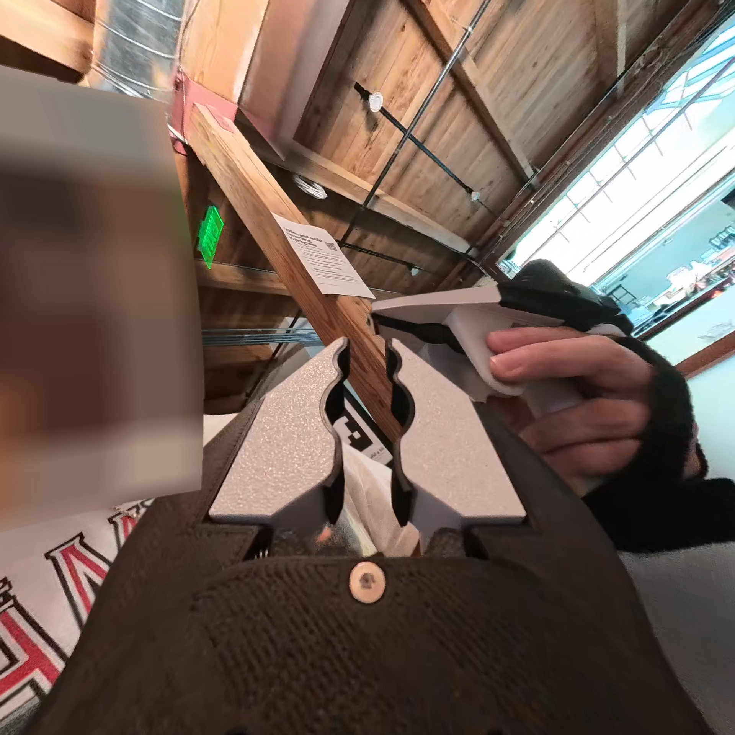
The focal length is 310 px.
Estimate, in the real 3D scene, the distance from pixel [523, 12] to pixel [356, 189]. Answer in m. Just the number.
2.07
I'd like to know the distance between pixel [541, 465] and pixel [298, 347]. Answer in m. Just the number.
4.12
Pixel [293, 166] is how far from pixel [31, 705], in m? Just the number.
2.78
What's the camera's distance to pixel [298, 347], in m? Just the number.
4.08
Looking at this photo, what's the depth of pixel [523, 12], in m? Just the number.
2.70
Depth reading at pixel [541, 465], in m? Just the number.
0.07
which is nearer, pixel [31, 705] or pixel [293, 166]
pixel [31, 705]
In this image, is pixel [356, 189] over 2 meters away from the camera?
Yes
